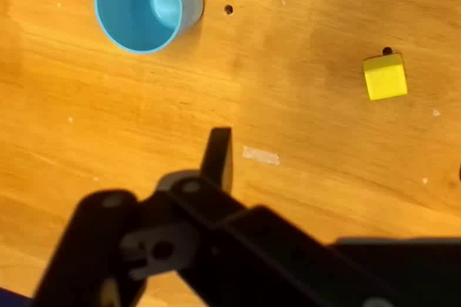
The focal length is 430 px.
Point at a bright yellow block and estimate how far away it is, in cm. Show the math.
Location: (382, 67)
Opposite edges: (365, 80), (404, 73)
Size in the image = √((404 - 365)² + (80 - 73)²) = 40 px
Physical size ≈ 3.1 cm
Depth = focal length · physical size / size in the image = 430 · 3.1 / 40 = 33.3 cm
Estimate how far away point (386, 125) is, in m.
0.425
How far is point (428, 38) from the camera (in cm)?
39.5
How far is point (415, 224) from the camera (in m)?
0.447
